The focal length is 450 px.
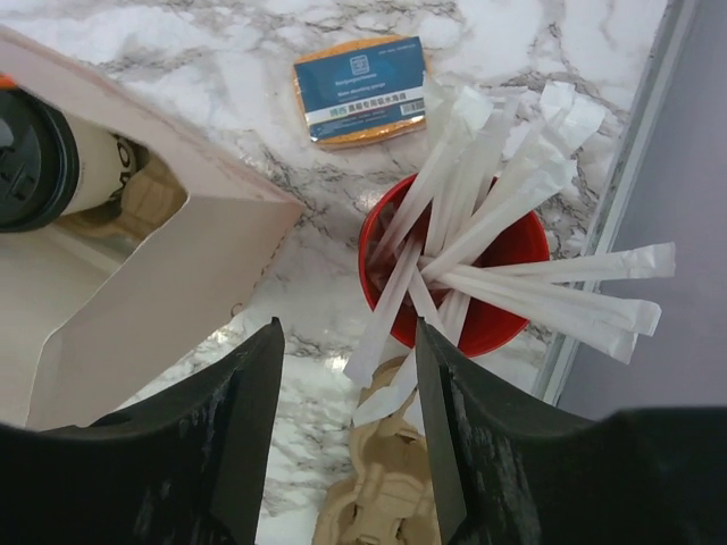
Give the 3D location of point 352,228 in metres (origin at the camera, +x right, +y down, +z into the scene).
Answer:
(-0.012, -0.040, 0.393)

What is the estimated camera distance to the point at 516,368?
410mm

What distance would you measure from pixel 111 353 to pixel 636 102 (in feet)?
1.427

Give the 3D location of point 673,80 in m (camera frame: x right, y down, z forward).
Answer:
(0.267, -0.170, 0.384)

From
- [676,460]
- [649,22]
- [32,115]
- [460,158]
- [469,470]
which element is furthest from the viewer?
[649,22]

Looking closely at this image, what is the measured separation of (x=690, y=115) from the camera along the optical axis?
378 millimetres

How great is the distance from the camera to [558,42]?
1.236 ft

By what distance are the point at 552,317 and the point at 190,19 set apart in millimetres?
367

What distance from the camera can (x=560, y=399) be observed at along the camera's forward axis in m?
0.427

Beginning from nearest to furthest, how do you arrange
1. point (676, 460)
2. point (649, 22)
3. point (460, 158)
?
point (676, 460)
point (460, 158)
point (649, 22)

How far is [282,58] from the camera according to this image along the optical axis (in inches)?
14.75

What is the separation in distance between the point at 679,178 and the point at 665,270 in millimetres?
236

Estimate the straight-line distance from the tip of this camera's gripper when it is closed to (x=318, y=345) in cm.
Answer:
26.2

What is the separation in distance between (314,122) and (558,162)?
8.73 inches

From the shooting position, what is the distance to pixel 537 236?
0.245m

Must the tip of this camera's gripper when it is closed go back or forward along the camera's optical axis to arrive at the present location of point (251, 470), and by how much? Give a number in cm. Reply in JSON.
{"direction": "back", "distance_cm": 4.5}

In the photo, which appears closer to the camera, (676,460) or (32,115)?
(676,460)

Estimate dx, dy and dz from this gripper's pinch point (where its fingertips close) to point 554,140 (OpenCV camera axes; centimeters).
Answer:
(8.3, -7.5, 3.3)

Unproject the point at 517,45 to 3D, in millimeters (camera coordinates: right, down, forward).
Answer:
(128, -195, 377)

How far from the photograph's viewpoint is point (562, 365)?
0.421 meters

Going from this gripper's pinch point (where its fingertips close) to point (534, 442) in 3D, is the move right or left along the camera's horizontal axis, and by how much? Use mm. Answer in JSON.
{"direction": "right", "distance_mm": 23}

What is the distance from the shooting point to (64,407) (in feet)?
0.487

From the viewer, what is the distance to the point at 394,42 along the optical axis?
34.3 centimetres

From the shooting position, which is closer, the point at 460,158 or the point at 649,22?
the point at 460,158

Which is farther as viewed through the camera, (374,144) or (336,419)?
(336,419)

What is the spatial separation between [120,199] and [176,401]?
31.8 cm

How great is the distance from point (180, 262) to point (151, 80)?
291 millimetres
